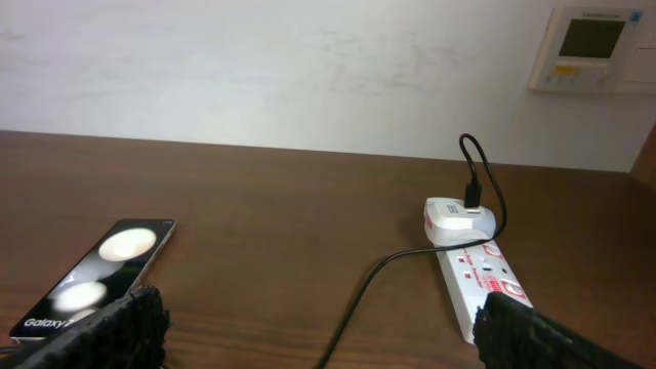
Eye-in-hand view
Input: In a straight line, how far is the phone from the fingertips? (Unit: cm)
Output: About 31.4cm
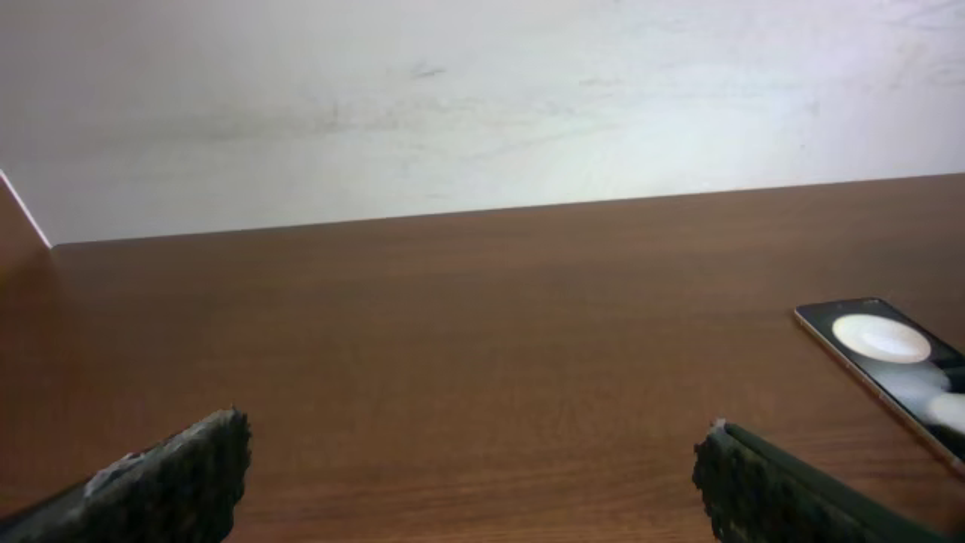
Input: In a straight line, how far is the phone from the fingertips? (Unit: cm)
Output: About 36.9cm
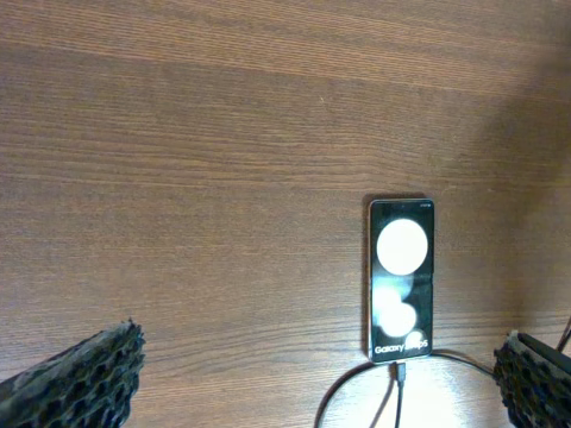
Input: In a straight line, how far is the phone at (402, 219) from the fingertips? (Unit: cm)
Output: About 29.8cm
